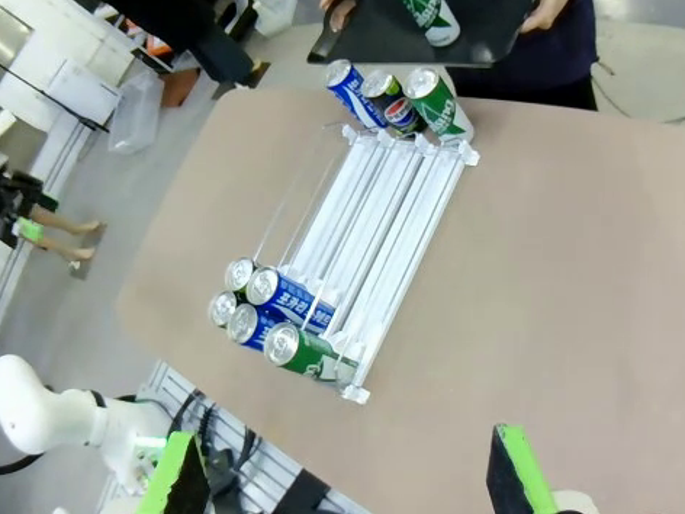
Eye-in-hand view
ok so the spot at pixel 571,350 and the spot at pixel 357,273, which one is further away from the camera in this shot spot at pixel 357,273
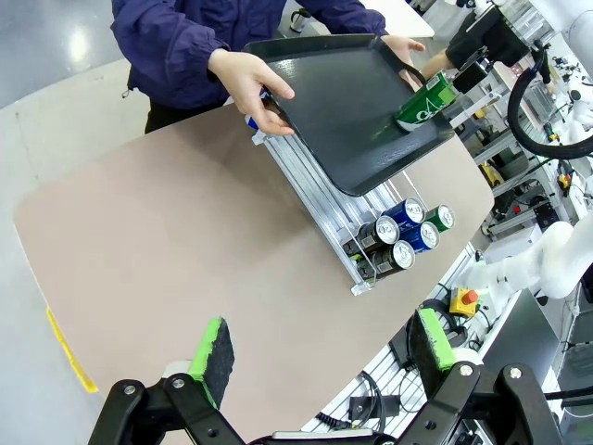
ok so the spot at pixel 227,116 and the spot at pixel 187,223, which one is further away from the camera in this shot spot at pixel 227,116
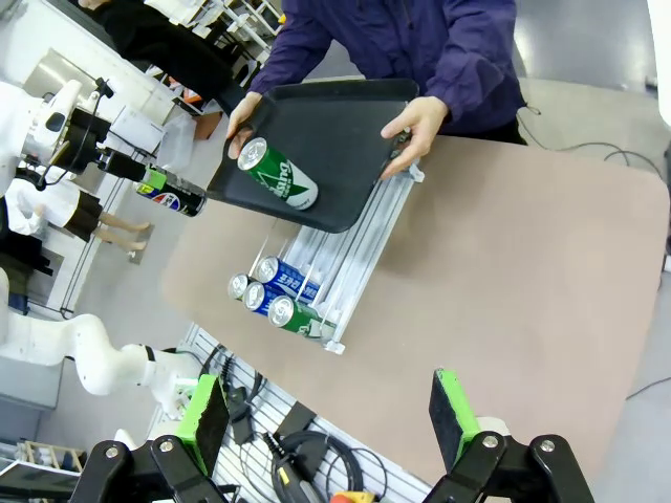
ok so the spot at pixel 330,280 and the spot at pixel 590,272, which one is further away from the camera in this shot spot at pixel 330,280
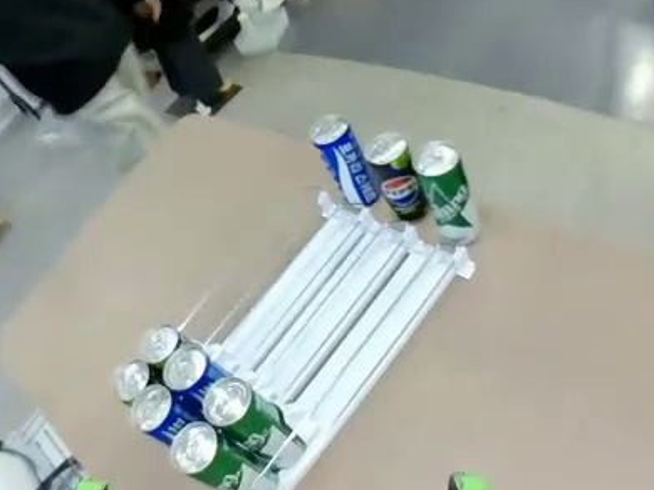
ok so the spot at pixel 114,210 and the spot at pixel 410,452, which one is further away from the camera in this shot spot at pixel 114,210
